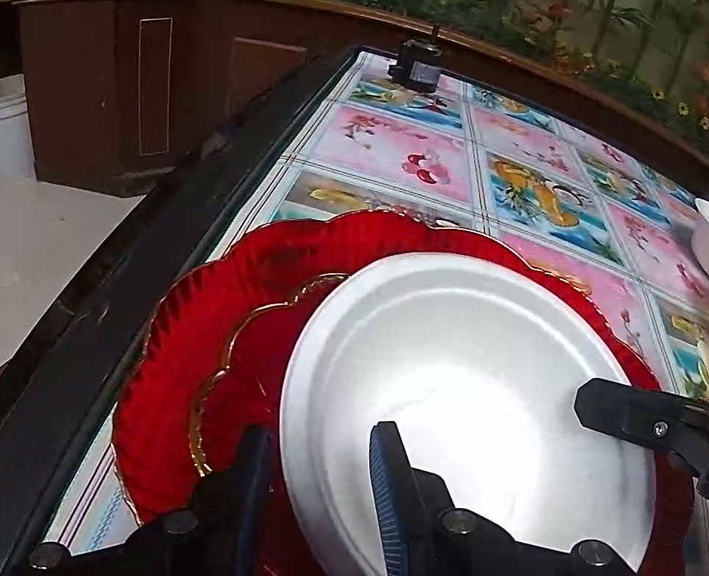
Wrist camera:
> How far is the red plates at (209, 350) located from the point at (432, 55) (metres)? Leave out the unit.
0.493
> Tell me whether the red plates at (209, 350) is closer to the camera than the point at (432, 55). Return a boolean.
True
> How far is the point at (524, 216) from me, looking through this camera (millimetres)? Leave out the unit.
341
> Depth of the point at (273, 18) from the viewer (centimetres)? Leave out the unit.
114.2
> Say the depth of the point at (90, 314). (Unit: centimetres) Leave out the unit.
17.8
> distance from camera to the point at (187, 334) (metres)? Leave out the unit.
0.136
